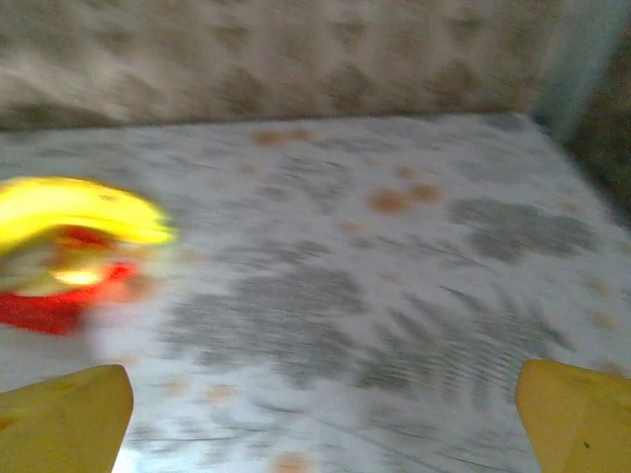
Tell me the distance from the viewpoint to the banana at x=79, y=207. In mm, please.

314 mm

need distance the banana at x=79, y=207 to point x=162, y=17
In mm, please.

267 mm

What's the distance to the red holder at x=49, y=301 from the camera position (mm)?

263 mm

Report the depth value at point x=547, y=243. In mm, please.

341 mm

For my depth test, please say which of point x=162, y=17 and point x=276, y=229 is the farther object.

point x=162, y=17

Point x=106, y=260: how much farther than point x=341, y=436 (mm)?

64 mm

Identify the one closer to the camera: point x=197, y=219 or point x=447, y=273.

point x=447, y=273

